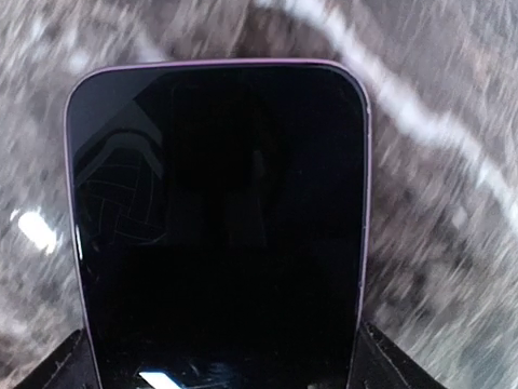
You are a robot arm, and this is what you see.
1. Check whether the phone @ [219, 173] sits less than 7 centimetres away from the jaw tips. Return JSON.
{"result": true}
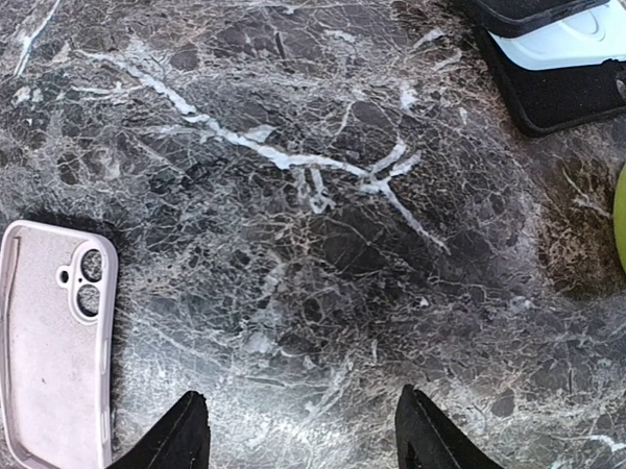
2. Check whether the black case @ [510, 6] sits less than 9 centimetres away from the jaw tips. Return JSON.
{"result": false}
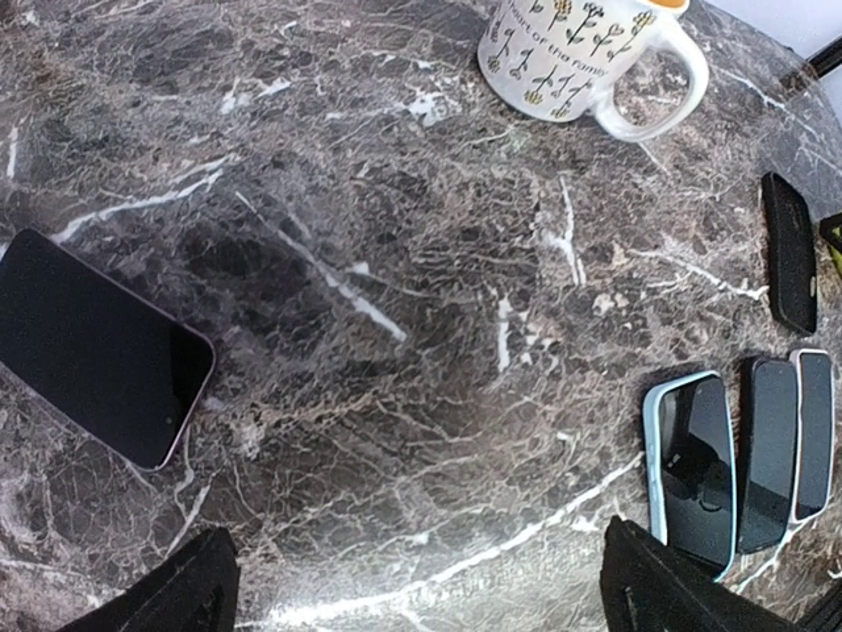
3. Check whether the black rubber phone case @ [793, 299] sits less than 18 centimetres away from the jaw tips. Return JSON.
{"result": false}
